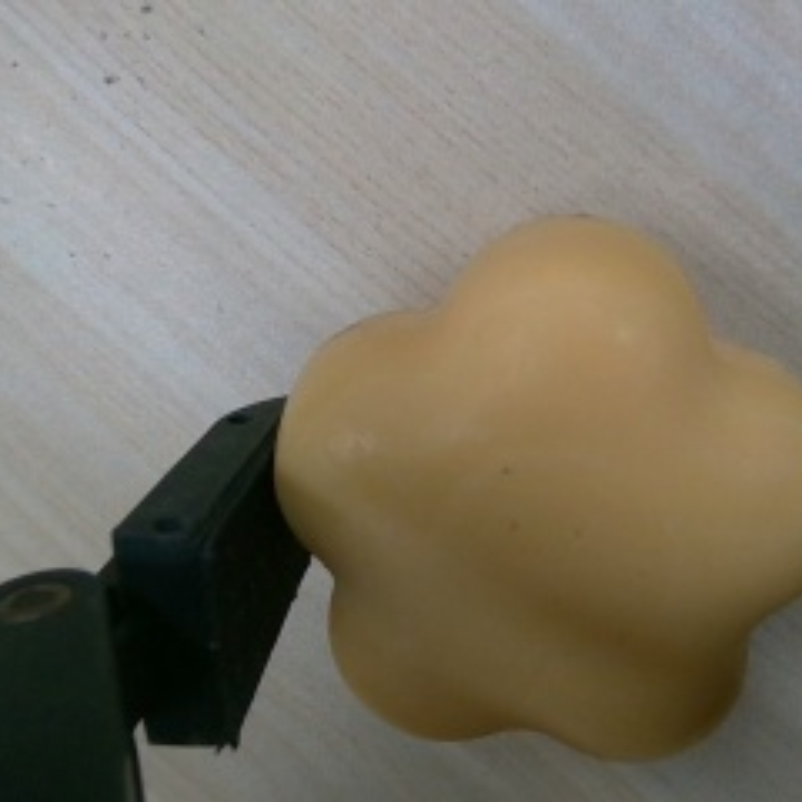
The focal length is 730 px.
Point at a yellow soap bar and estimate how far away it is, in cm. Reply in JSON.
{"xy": [563, 472], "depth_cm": 6.6}
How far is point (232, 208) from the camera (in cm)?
11.3
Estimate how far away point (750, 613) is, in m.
0.069
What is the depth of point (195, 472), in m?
0.077
